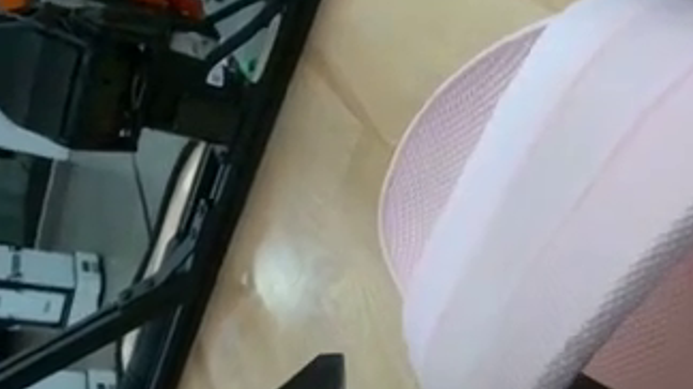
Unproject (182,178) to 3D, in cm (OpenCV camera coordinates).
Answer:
(-15.4, -1.4, 66.0)

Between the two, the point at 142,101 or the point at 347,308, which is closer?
the point at 347,308

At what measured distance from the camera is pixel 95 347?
535 millimetres

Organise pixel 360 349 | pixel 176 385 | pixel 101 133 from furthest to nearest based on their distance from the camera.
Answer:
pixel 176 385 → pixel 101 133 → pixel 360 349

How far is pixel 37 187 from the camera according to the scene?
198.68 inches

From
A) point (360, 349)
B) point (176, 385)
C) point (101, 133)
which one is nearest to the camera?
point (360, 349)

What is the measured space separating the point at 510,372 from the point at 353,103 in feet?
1.041

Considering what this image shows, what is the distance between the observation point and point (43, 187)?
506.7 cm

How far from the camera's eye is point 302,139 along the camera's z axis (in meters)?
0.450

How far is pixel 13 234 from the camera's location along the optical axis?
4.966 meters

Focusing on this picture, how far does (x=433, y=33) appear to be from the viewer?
0.342 metres

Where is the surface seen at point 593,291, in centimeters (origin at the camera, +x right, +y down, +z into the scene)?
(3.0, 1.2, 8.2)

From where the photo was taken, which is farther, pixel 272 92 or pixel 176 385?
pixel 176 385

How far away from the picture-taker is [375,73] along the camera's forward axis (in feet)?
1.256

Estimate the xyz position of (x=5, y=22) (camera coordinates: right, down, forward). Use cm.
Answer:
(-20.4, -10.2, 42.6)

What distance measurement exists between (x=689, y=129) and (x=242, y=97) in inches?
16.86

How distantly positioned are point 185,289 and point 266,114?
153 millimetres

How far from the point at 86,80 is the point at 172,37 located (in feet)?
0.291

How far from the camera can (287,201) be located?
1.480ft

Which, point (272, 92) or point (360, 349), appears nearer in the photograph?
point (360, 349)

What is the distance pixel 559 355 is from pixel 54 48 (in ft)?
1.332

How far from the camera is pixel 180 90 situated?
1.555 ft

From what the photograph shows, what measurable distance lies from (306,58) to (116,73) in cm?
12.1
